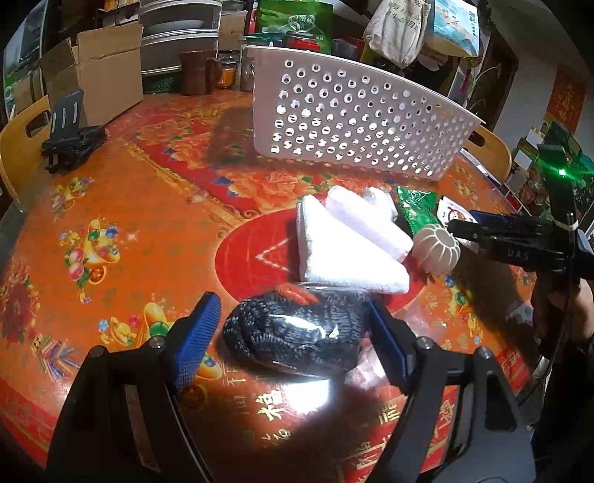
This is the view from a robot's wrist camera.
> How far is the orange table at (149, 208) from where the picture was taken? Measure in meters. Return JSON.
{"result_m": 0.174}
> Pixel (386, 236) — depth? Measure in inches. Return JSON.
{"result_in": 6.2}
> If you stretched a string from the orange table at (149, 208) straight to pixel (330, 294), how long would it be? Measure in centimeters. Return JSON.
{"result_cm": 16.8}
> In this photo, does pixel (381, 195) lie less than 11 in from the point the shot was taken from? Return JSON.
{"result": true}
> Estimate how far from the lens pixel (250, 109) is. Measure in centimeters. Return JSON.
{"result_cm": 36.7}
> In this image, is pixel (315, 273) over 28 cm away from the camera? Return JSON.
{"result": false}
